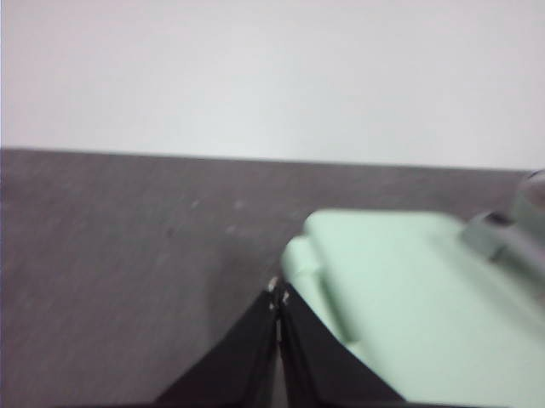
How far does the camera sit from the point at x=9, y=177 (centimeters)?

56.7 centimeters

Range to the point at x=307, y=206 (centimeters)?

59.0 centimeters

distance the point at x=290, y=273 and the point at x=91, y=393
Answer in centimeters.

17.1 centimeters

From the camera's point of view, how much farther is the point at x=353, y=223 than the point at x=454, y=331 (centimeters)?

12.1 centimeters

Checking: how far is the point at x=353, y=223 from the point at x=433, y=369 (centimeters)?

16.9 centimeters

